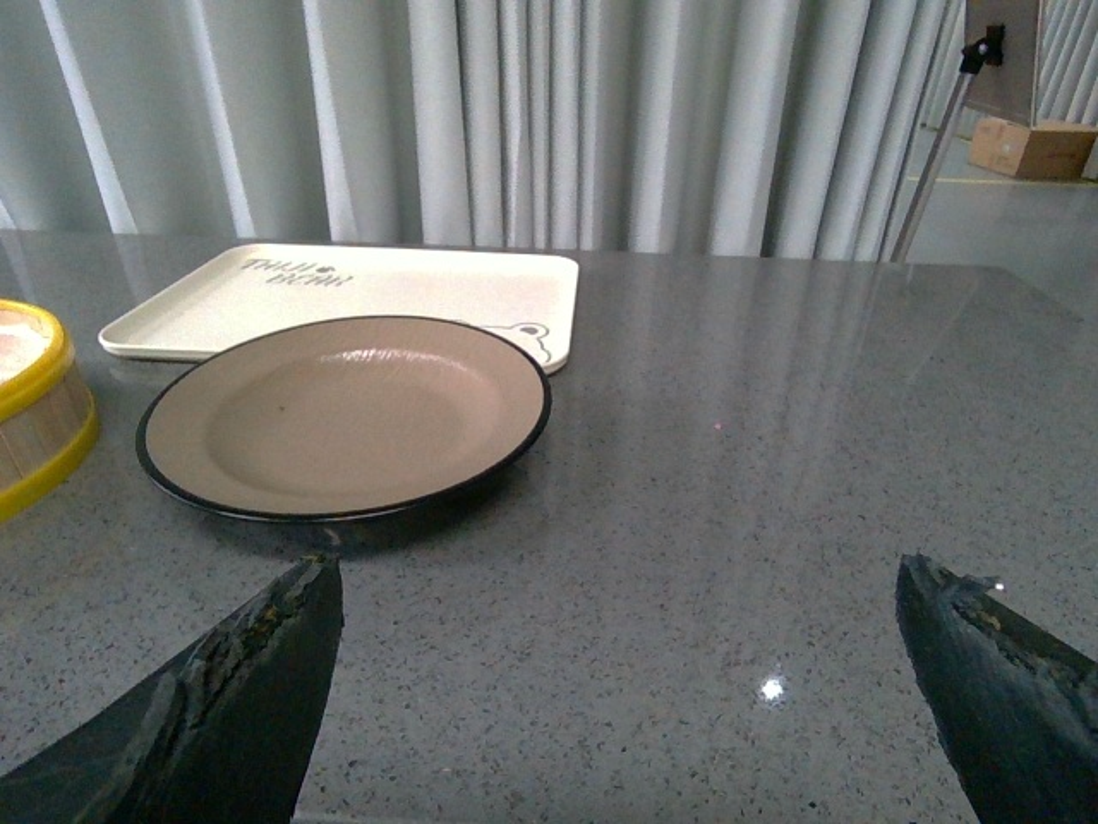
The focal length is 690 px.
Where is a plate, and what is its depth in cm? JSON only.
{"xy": [340, 419], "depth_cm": 41.9}
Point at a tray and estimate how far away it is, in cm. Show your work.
Pixel: (258, 290)
Edge pixels: (149, 300), (574, 312)
Span in pixels = √((574 − 149)² + (312 − 300)²) = 425 px
Real span ≈ 37.8 cm
Depth = focal length × real span ÷ span in pixels = 690 × 37.8 ÷ 425 = 61.4 cm
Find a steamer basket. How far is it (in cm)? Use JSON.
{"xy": [47, 404], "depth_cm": 37.7}
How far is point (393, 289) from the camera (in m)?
0.666
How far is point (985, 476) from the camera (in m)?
0.417
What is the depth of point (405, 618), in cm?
30.9
